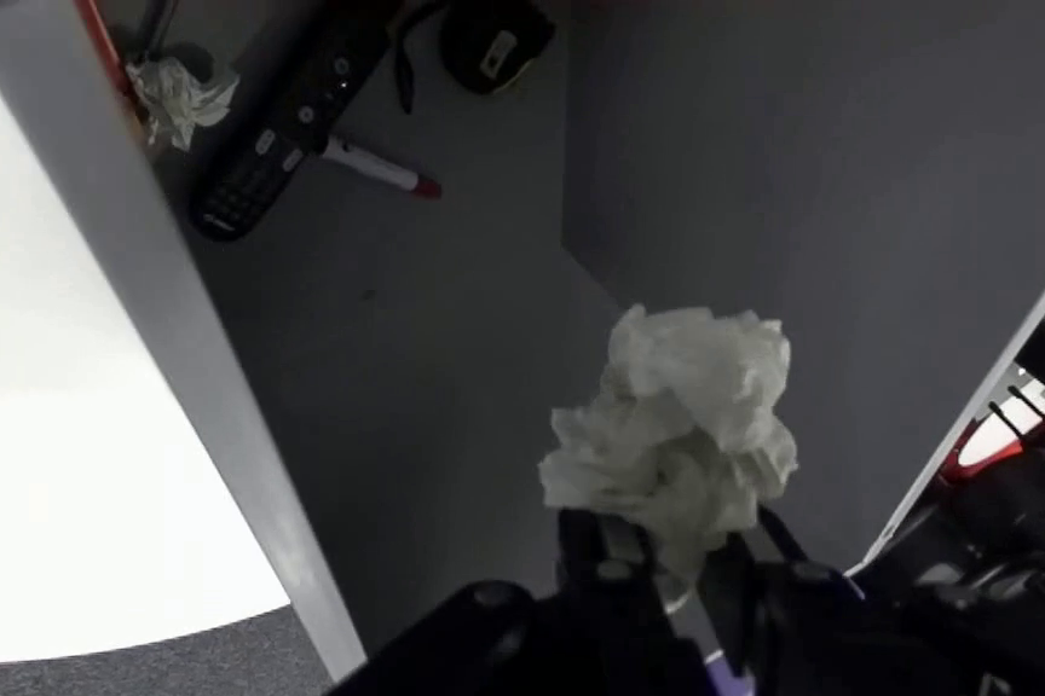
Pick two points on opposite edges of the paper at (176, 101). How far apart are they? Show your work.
Physical size ≈ 4.8 cm
Opposite edges: (169, 139), (183, 67)
Apparent size = √((183 - 169)² + (139 - 67)²) = 73 px
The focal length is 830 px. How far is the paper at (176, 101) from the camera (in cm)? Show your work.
Distance from the camera = focal length · physical size / apparent size = 830 · 4.8 / 73 = 54.6 cm
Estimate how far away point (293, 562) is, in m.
0.232
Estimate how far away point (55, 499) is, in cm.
75.0
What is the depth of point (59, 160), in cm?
12.6
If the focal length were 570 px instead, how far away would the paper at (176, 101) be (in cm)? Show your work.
Distance from the camera = focal length · physical size / apparent size = 570 · 4.8 / 73 = 37.5 cm
